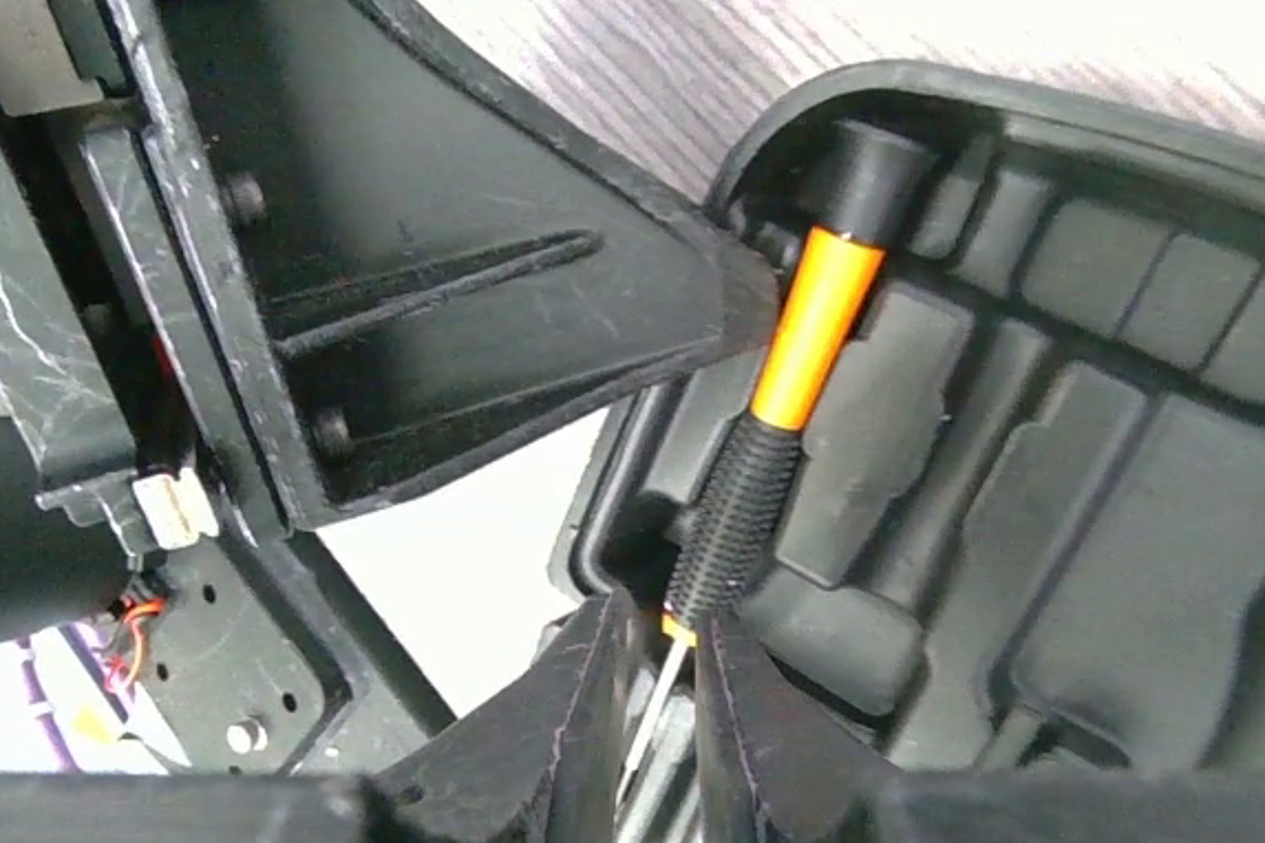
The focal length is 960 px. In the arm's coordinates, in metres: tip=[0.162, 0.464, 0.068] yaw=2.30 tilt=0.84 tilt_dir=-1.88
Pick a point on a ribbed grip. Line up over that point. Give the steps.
Ribbed grip: pixel (751, 475)
Spot straight below the gripper: (718, 589)
Error right in the picture ≈ 0.006 m
Error up in the picture ≈ 0.022 m
Picture right, in the arm's axes = (cos(yaw), sin(yaw)) = (cos(2.30), sin(2.30)) = (-0.666, 0.746)
Picture up, in the arm's axes = (-sin(yaw), cos(yaw)) = (-0.746, -0.666)
Move = error right · picture right + error up · picture up = 0.006 · (-0.666, 0.746) + 0.022 · (-0.746, -0.666) = (-0.020, -0.010) m
Goal = tip + move = (0.162, 0.464) + (-0.020, -0.010) = (0.142, 0.454) m
Distance to move = √((-0.020)² + (-0.010)²) = 0.022 m
Already lined up (within 0.02 m)? 0.022 ≥ 0.02, so no
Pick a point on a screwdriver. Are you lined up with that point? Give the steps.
Screwdriver: pixel (875, 166)
Spot straight below the gripper: (718, 589)
Error right in the picture ≈ 0.027 m
Error up in the picture ≈ 0.069 m
Picture right, in the arm's axes = (cos(yaw), sin(yaw)) = (cos(2.30), sin(2.30)) = (-0.666, 0.746)
Picture up, in the arm's axes = (-sin(yaw), cos(yaw)) = (-0.746, -0.666)
Move = error right · picture right + error up · picture up = 0.027 · (-0.666, 0.746) + 0.069 · (-0.746, -0.666) = (-0.069, -0.026) m
Goal = tip + move = (0.162, 0.464) + (-0.069, -0.026) = (0.093, 0.438) m
Distance to move = √((-0.069)² + (-0.026)²) = 0.074 m
Lined up (within 0.02 m)? 0.074 ≥ 0.02, so no
